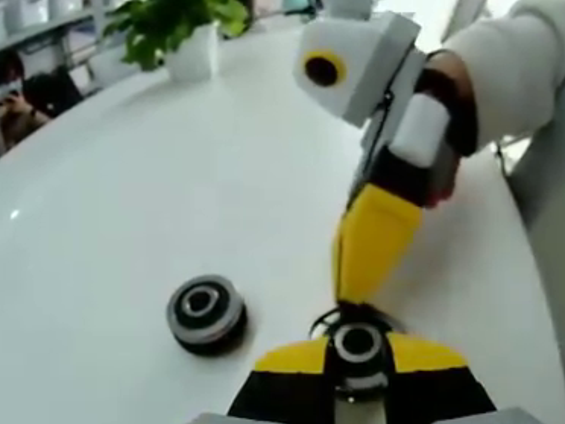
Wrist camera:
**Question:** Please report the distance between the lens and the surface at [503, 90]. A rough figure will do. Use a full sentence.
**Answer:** Relative to the camera, the surface at [503, 90] sits at a depth of 16 cm.

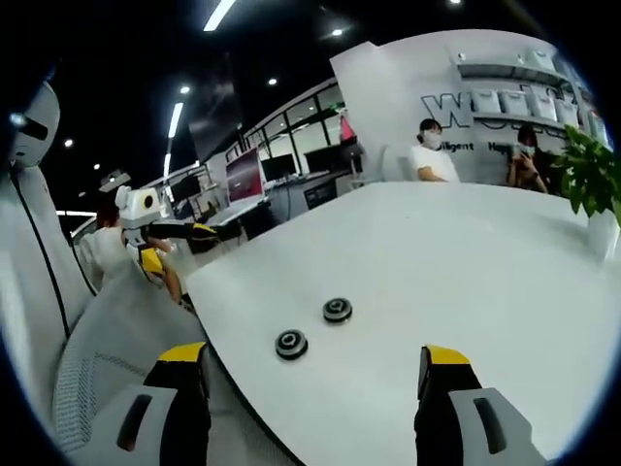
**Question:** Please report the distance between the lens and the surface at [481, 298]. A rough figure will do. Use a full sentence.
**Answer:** Relative to the camera, the surface at [481, 298] sits at a depth of 22 cm.

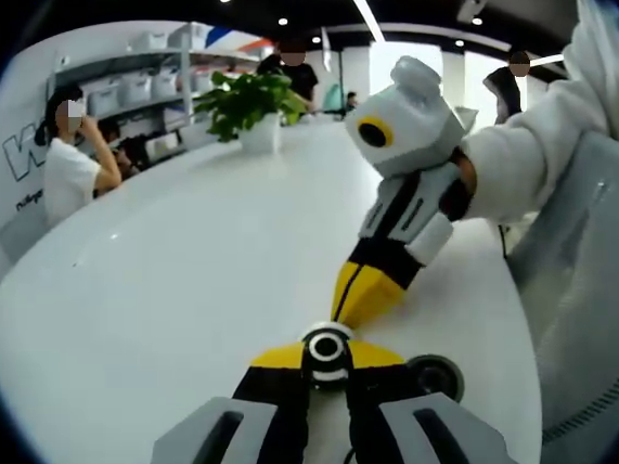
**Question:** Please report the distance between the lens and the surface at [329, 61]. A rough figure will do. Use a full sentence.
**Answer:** Relative to the camera, the surface at [329, 61] sits at a depth of 156 cm.

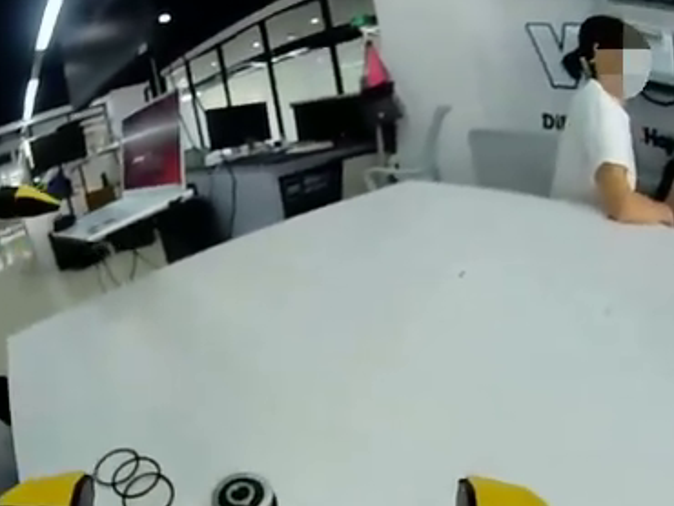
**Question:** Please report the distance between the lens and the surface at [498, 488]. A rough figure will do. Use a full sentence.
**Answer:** Relative to the camera, the surface at [498, 488] sits at a depth of 9 cm.

